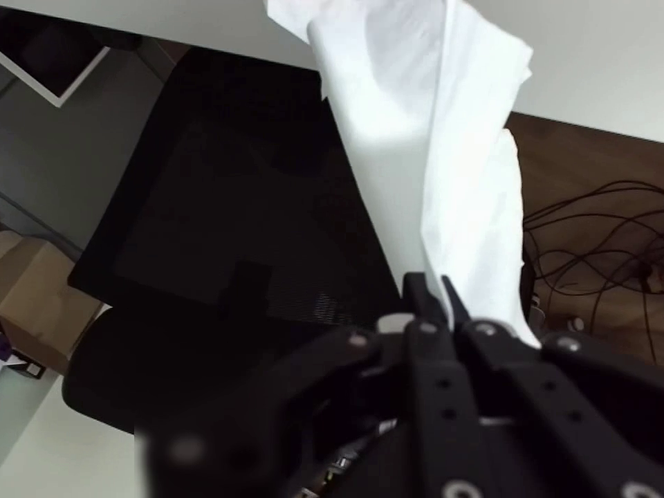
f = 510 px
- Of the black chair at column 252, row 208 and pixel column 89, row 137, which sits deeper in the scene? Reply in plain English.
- As for the black chair at column 252, row 208 and pixel column 89, row 137, the farther away is pixel column 89, row 137.
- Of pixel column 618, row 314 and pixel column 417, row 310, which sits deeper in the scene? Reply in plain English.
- As for pixel column 618, row 314 and pixel column 417, row 310, the farther away is pixel column 618, row 314.
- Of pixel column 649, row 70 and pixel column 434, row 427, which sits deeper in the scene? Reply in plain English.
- As for pixel column 649, row 70 and pixel column 434, row 427, the farther away is pixel column 649, row 70.
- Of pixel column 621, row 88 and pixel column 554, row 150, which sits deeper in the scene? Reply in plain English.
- As for pixel column 621, row 88 and pixel column 554, row 150, the farther away is pixel column 554, row 150.
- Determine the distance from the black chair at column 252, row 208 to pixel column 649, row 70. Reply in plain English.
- The segment joining the black chair at column 252, row 208 and pixel column 649, row 70 has a length of 54.1 centimetres.
